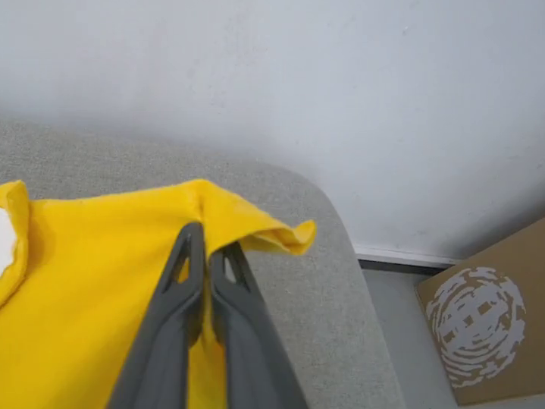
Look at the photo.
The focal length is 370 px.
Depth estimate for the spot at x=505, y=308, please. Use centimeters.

71.3 centimeters

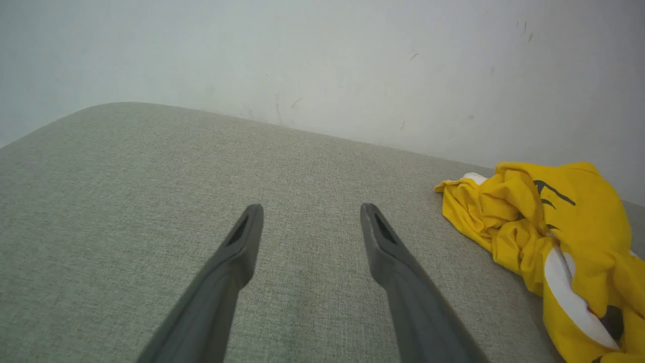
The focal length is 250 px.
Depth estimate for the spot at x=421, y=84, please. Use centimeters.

46.4 centimeters

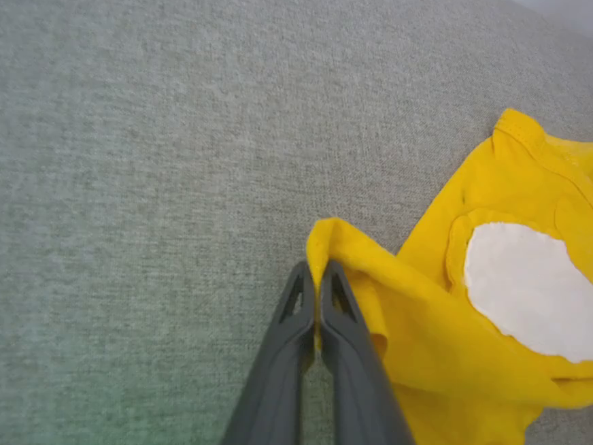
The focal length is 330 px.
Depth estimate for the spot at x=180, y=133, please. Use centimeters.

12.0 centimeters

